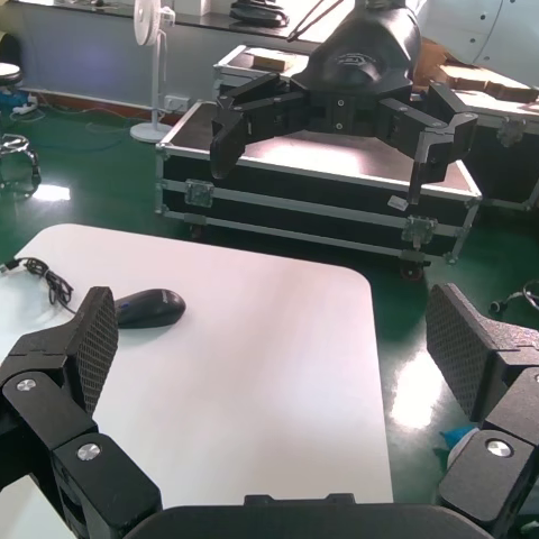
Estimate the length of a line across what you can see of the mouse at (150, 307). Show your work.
Real span ≈ 5.1 cm
Edge pixels: (149, 290), (152, 327)
Span in pixels = √((152 − 149)² + (327 − 290)²) = 37 px
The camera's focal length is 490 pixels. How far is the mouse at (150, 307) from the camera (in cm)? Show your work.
Depth = focal length × real span ÷ span in pixels = 490 × 5.1 ÷ 37 = 67.5 cm
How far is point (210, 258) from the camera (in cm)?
80.6
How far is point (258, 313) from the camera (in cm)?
70.0
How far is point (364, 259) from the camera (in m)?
2.153
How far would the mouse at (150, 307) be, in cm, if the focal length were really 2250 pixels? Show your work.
Depth = focal length × real span ÷ span in pixels = 2250 × 5.1 ÷ 37 = 310.1 cm
